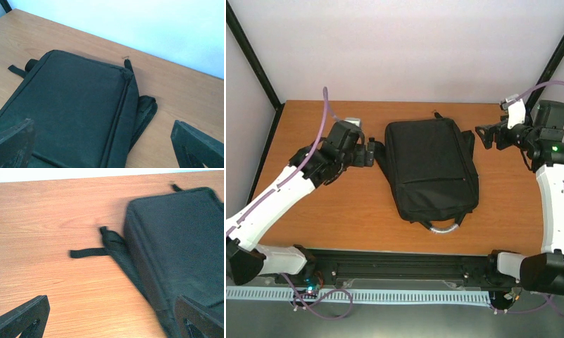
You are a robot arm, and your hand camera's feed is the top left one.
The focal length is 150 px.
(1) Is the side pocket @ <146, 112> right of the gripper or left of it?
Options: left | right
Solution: right
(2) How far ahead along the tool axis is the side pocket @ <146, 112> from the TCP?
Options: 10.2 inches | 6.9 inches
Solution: 10.2 inches
